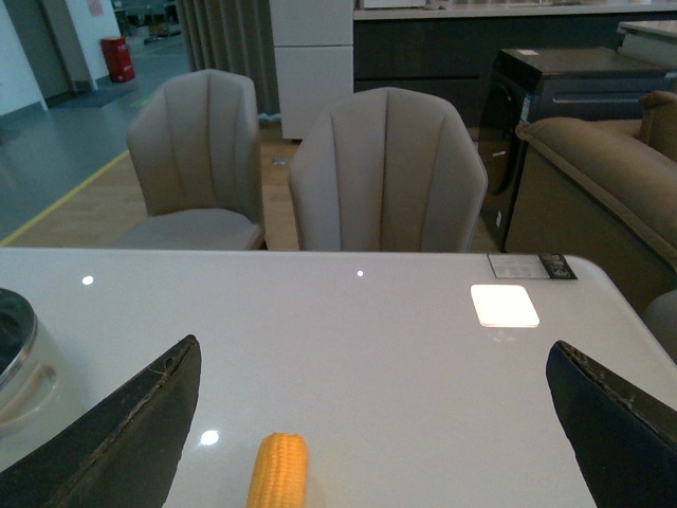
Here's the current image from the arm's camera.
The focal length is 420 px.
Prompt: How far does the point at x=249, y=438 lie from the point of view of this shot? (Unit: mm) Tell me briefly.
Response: 455 mm, roughly.

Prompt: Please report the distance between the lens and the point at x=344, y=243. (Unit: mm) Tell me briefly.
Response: The camera is 1067 mm from the point at x=344, y=243.

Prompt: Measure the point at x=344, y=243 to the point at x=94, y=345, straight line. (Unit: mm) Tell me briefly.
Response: Straight line: 619 mm.

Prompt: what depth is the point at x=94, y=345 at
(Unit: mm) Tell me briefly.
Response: I'd estimate 587 mm.

